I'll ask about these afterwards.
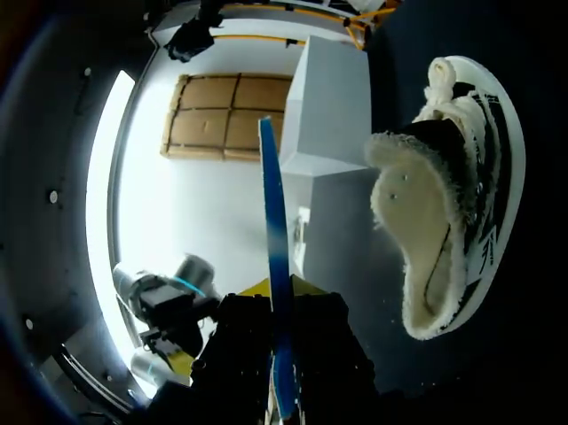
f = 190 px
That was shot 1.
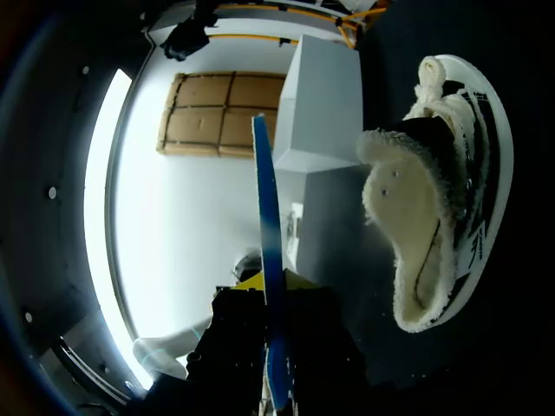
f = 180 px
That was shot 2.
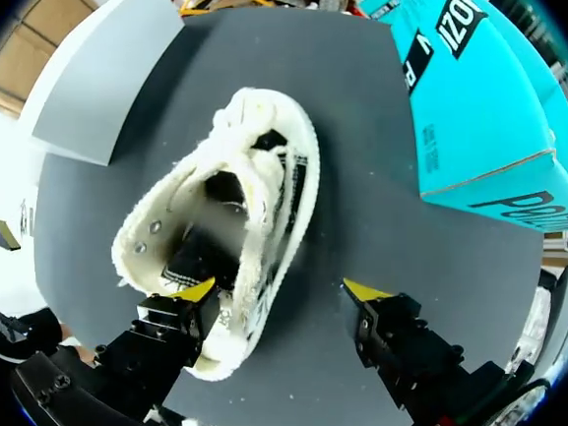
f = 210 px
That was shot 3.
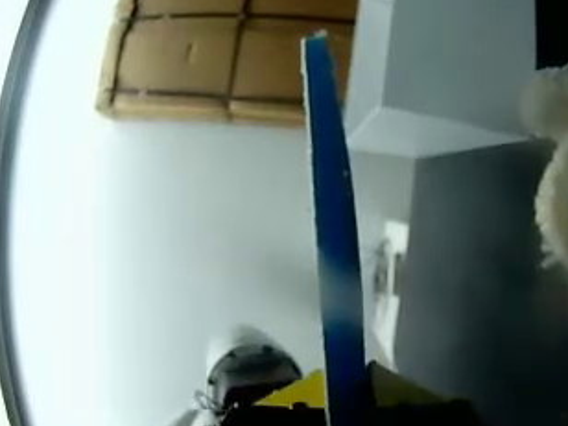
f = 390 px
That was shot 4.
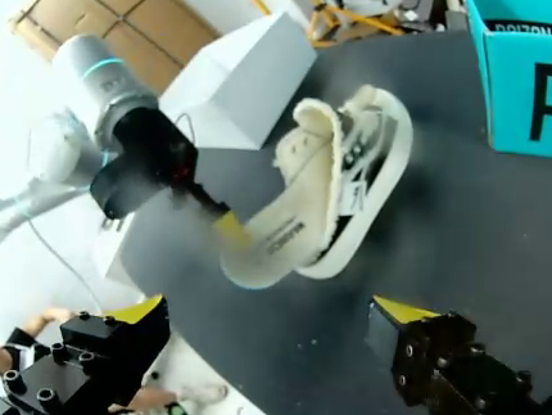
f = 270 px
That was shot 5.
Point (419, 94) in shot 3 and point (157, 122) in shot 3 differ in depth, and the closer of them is point (419, 94) in shot 3.
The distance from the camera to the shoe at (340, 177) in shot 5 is 0.25 m.
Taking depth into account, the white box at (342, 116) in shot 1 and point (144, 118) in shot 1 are 1.94 m apart.
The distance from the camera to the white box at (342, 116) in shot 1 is 0.30 m.
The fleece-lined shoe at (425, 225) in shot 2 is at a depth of 0.12 m.
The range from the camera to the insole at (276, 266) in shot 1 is 0.08 m.
